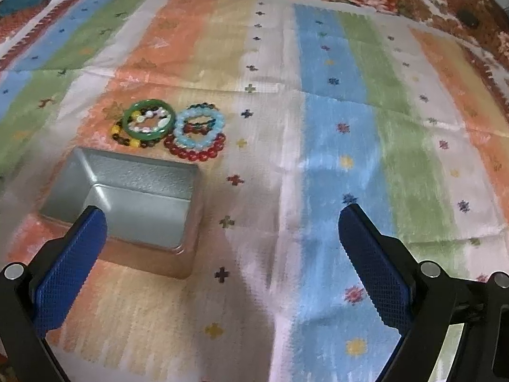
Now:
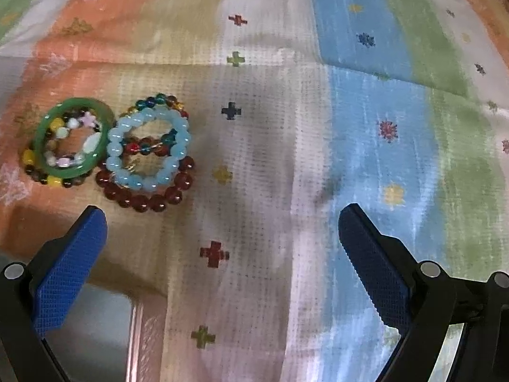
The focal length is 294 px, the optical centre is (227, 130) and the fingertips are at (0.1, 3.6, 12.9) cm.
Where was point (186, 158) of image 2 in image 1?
[221, 133]
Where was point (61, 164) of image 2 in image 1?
[144, 130]
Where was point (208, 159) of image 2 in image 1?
[233, 135]
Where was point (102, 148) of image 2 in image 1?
[170, 125]
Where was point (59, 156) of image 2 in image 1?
[141, 127]
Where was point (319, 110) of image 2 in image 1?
[298, 114]
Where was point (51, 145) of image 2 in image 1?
[132, 124]
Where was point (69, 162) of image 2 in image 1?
[149, 130]
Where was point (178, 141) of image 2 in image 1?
[217, 124]
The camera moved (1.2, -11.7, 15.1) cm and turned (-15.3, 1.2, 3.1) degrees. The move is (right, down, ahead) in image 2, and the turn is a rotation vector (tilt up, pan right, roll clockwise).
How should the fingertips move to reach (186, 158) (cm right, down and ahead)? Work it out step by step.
In image 1: (221, 133)
Lens distortion: small
Corrected for the turn = (221, 133) rotated by (15.3, -1.2, -3.1) degrees = (212, 53)
Parallax in y = 53 − 158 = -105 px
Pixels from centre = 53 − 130 = -77 px
Depth = (focal length × move down − pixels from centre × move ahead) ÷ parallax = (294 × (-11.7) − (-77) × 15.1) ÷ (-105) = (-3439.8 − (-1162.7)) ÷ (-105) = -2277.1 ÷ (-105) = 21.7 cm
Right of the camera = (x − centre x) × depth ÷ focal length = (186 − 227) × 21.7 ÷ 294 = -3.0 cm
Down from the camera = (y − centre y) × depth ÷ focal length = (158 − 130) × 21.7 ÷ 294 = 2.1 cm
Offset = (right, down, depth) − fingertips = (-3.0, 2.1, 21.7) − (0.1, 3.6, 12.9) = (-3.1, -1.5, 8.8) cm
Would closing now pinch that exact spot? no
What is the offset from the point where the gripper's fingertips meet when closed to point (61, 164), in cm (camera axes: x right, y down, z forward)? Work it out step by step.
In image 1: (144, 130)
Lens distortion: large, but it mostly cancels out here
Corrected for the turn = (144, 130) rotated by (15.3, -1.2, -3.1) degrees = (132, 54)
Parallax in y = 54 − 164 = -110 px
Pixels from centre = 54 − 130 = -76 px
Depth = (focal length × move down − pixels from centre × move ahead) ÷ parallax = (294 × (-11.7) − (-76) × 15.1) ÷ (-110) = (-3439.8 − (-1147.6)) ÷ (-110) = -2292.2 ÷ (-110) = 20.8 cm
Right of the camera ≈ -13.3 cm
Down from the camera ≈ 2.8 cm
Offset = (right, down, depth) − fingertips = (-13.3, 2.8, 20.8) − (0.1, 3.6, 12.9) = (-13.4, -0.8, 7.9) cm
Would closing now pinch that exact spot? no
